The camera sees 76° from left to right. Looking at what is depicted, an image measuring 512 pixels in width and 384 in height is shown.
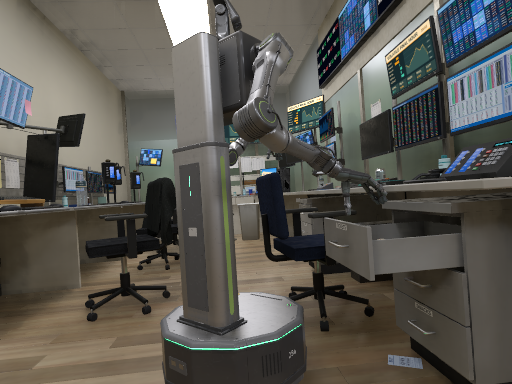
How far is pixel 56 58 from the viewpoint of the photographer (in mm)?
4230

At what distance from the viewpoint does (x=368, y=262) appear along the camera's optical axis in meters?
1.013

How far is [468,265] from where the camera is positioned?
1035 mm

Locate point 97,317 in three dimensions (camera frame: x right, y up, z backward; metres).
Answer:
(-1.023, -0.810, -2.120)

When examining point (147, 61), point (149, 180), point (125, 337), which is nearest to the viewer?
point (125, 337)

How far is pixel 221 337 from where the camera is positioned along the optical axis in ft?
3.680

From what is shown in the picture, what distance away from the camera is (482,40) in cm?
151.6

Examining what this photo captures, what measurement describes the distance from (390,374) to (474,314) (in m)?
0.445

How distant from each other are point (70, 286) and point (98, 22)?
332.3 cm

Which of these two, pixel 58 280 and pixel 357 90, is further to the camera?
pixel 357 90

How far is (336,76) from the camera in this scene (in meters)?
4.207

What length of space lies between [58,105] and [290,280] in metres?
3.663

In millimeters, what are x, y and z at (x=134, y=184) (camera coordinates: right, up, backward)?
(-1838, 113, -4968)

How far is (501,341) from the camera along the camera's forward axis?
104.1 cm

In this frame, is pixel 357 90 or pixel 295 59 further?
pixel 295 59

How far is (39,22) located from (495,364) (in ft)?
16.577

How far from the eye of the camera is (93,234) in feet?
13.997

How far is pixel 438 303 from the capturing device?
45.85 inches

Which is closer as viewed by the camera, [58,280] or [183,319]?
[183,319]

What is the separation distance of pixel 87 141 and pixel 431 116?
15.653ft

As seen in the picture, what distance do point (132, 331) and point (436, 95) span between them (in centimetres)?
219.8

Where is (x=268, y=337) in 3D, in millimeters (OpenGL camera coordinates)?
(42, -492, -1110)

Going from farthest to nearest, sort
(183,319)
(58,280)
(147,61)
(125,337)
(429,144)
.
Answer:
(147,61), (58,280), (429,144), (125,337), (183,319)
